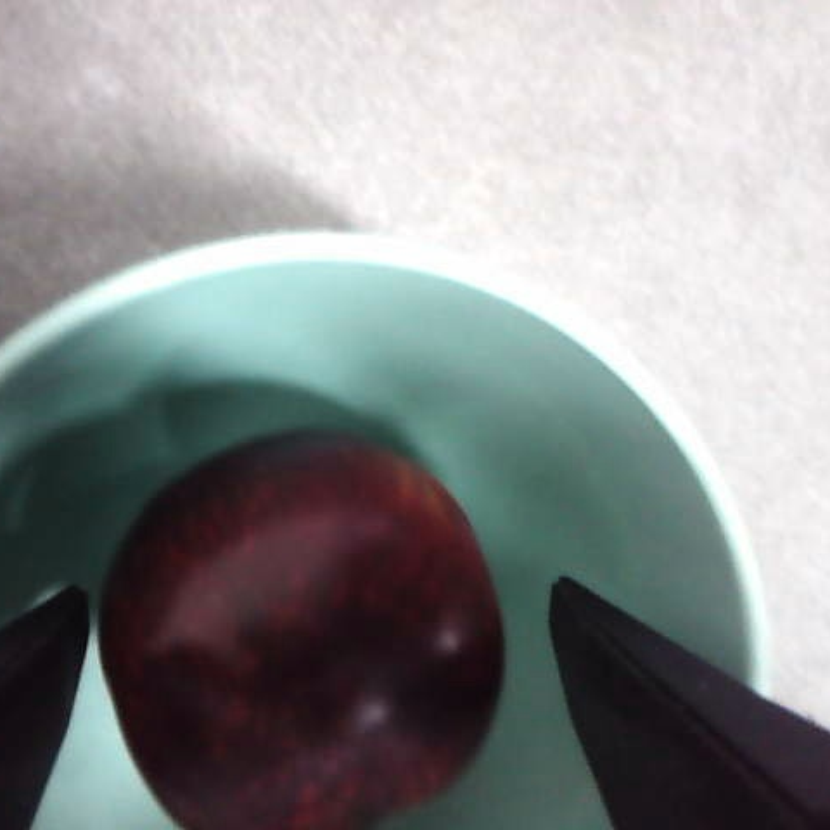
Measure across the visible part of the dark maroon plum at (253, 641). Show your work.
True size ≈ 5.6 cm
Edges: (100, 654), (500, 621)
Apparent size = √((500 − 100)² + (654 − 621)²) = 401 px
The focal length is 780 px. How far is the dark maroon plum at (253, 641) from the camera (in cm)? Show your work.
Depth = focal length × true size / apparent size = 780 × 5.6 / 401 = 10.9 cm
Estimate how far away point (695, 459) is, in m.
0.11
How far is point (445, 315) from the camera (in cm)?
11.4
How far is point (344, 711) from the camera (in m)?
0.10
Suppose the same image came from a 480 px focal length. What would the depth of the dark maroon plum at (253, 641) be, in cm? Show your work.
Depth = focal length × true size / apparent size = 480 × 5.6 / 401 = 6.7 cm
